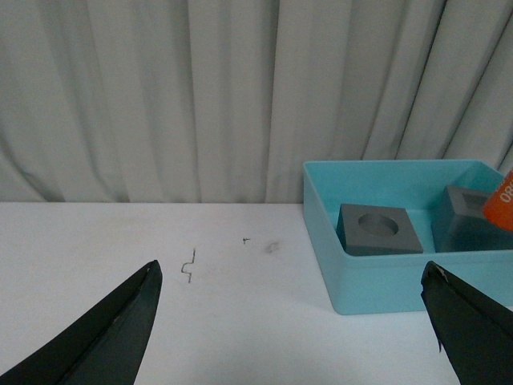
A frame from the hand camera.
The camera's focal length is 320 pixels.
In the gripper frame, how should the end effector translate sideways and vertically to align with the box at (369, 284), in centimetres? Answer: Right: 12.1 centimetres / down: 19.8 centimetres.
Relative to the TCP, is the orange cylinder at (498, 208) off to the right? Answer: Yes.
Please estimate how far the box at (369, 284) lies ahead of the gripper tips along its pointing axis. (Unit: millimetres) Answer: Around 187 millimetres.
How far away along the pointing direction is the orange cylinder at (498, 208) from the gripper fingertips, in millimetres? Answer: Around 224 millimetres.
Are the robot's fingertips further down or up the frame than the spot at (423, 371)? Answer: Up.
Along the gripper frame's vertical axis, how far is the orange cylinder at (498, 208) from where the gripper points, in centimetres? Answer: Down: 12.0 centimetres.
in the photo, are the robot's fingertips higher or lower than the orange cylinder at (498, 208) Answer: Lower.
